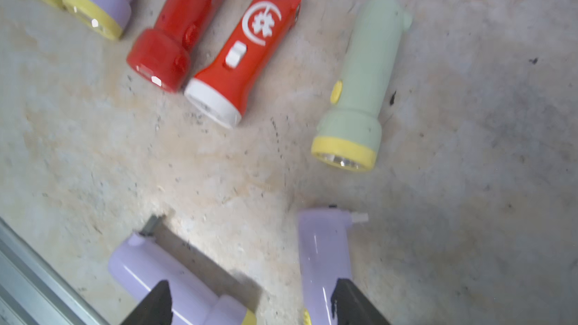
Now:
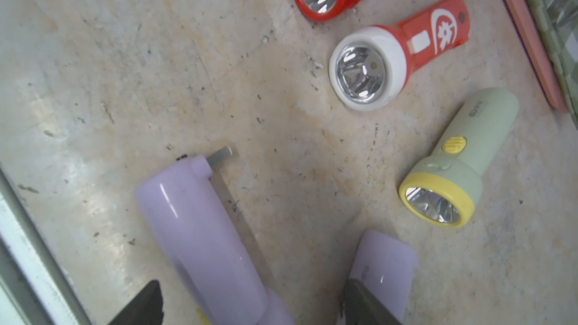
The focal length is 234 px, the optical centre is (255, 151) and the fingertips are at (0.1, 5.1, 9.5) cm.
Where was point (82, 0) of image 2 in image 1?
[65, 181]
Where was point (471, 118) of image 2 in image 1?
[346, 55]
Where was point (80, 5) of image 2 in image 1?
[65, 184]
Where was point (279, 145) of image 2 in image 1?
[199, 187]
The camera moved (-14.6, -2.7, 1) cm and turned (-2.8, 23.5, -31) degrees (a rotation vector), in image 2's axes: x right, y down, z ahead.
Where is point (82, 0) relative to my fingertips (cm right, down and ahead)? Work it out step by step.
In image 1: (65, 181)
Lens distortion: small
Corrected for the turn = (65, 181) rotated by (2.8, -23.5, 31) degrees = (-166, -23)
Parallax in x = -166 − 82 = -248 px
Pixels from centre = -166 − 255 = -421 px
Depth = (focal length × move right − pixels from centre × move ahead) ÷ parallax = (234 × (-14.6) − (-421) × 1) ÷ (-248) = (-3416.4 − (-421)) ÷ (-248) = -2995.4 ÷ (-248) = 12.1 cm
Right of the camera ≈ -9.0 cm
Down from the camera ≈ -7.3 cm
From the fingertips = (right, down, depth) − fingertips = (-9.0, -7.3, 12.1) − (0.1, 5.1, 9.5) = (-9.1, -12.4, 2.6) cm
Between the fingers? no
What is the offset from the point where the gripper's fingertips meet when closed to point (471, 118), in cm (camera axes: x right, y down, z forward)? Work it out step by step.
In image 1: (346, 55)
Lens distortion: small
Corrected for the turn = (346, 55) rotated by (2.8, -23.5, 31) degrees = (286, 84)
Parallax in x = 286 − 471 = -185 px
Pixels from centre = 286 − 255 = 31 px
Depth = (focal length × move right − pixels from centre × move ahead) ÷ parallax = (234 × (-14.6) − 31 × 1) ÷ (-185) = (-3416.4 − 31) ÷ (-185) = -3447.4 ÷ (-185) = 18.6 cm
Right of the camera = (x − centre x) × depth ÷ focal length = (471 − 255) × 18.6 ÷ 234 = 17.2 cm
Down from the camera = (y − centre y) × depth ÷ focal length = (118 − 151) × 18.6 ÷ 234 = -2.6 cm
From the fingertips = (right, down, depth) − fingertips = (17.2, -2.6, 18.6) − (0.1, 5.1, 9.5) = (17.1, -7.7, 9.1) cm
Between the fingers? no
